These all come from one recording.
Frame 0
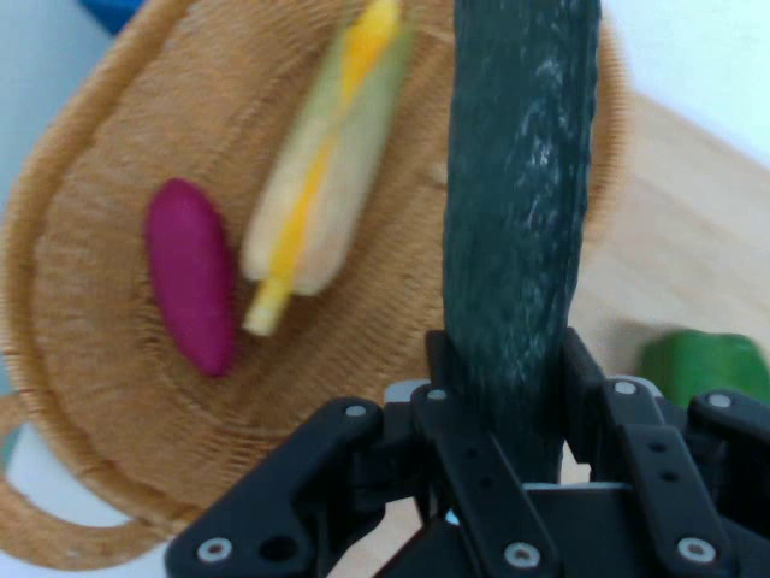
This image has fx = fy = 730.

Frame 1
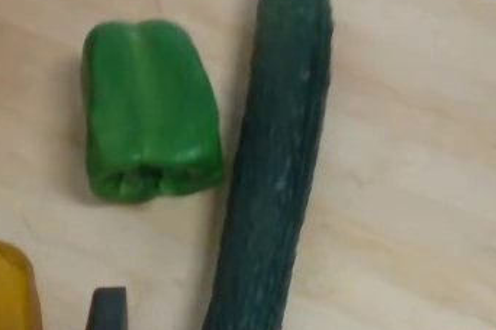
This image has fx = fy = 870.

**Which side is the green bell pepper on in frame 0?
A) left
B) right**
B

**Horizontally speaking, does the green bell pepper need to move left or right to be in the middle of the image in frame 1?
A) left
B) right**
B

